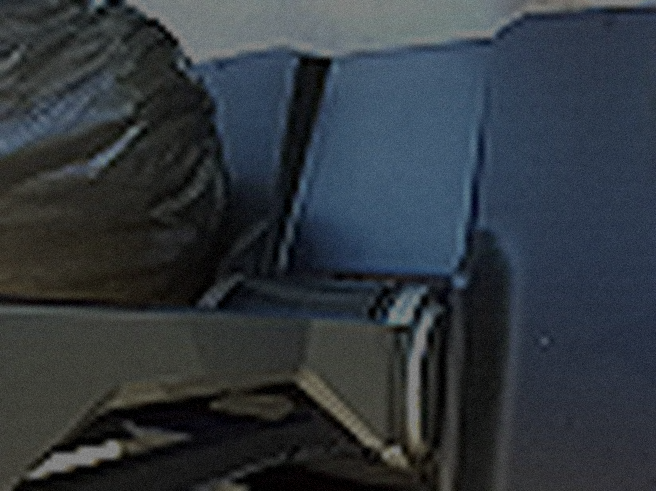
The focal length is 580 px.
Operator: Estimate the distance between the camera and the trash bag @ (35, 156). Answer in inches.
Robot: 13.9
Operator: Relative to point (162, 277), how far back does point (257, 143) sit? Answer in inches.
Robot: 6.3
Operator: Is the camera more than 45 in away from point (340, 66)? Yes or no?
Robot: no
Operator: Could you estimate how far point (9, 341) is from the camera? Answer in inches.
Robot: 6.5
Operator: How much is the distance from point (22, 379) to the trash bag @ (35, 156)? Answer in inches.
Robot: 8.7
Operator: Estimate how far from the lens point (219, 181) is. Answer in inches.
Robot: 17.3
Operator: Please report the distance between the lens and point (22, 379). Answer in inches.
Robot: 6.6
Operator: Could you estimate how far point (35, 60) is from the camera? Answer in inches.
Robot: 14.5
